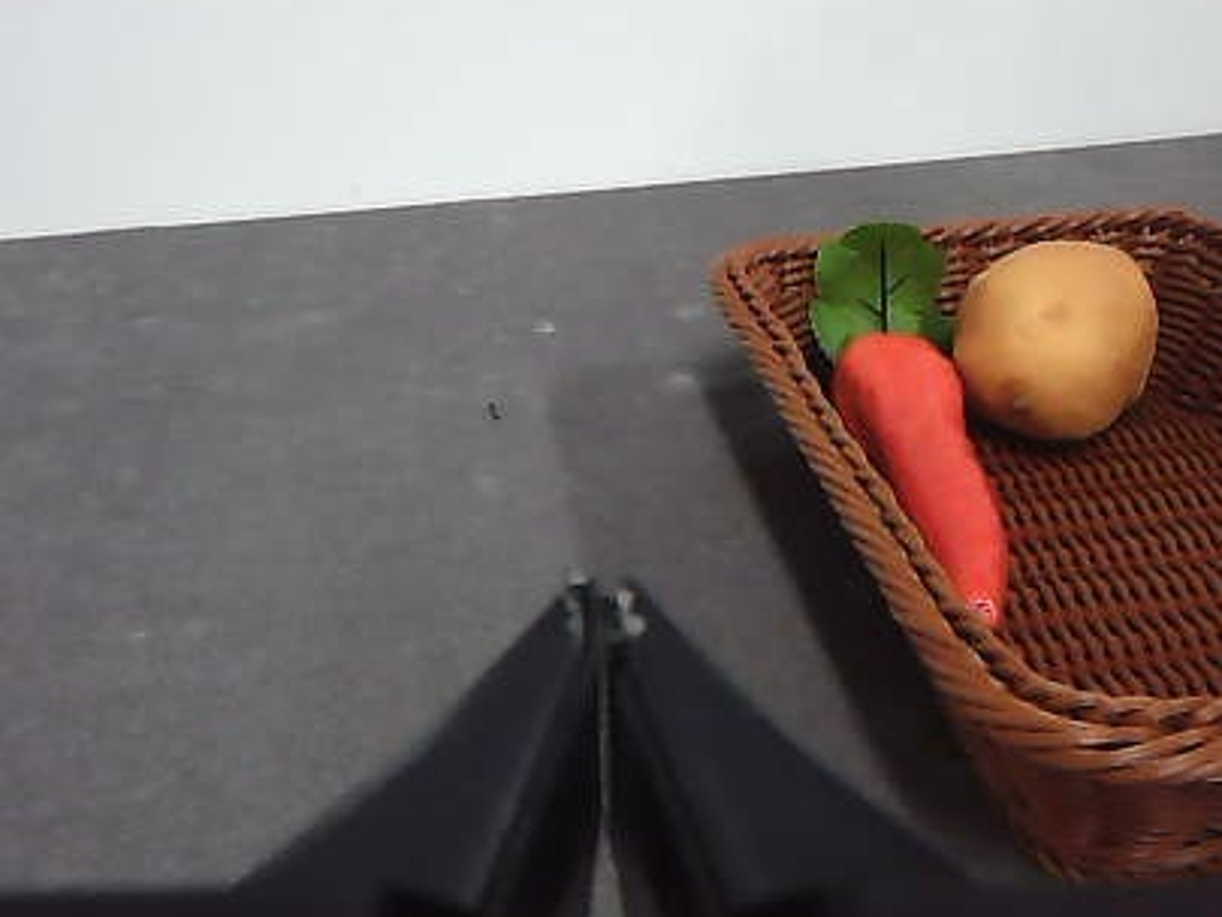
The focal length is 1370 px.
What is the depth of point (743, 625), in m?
0.397
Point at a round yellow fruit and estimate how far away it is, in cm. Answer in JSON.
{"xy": [1057, 318], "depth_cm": 44.0}
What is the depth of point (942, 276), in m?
0.484
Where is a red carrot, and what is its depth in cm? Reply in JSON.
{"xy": [897, 384], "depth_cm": 43.4}
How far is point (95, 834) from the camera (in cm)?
33.3
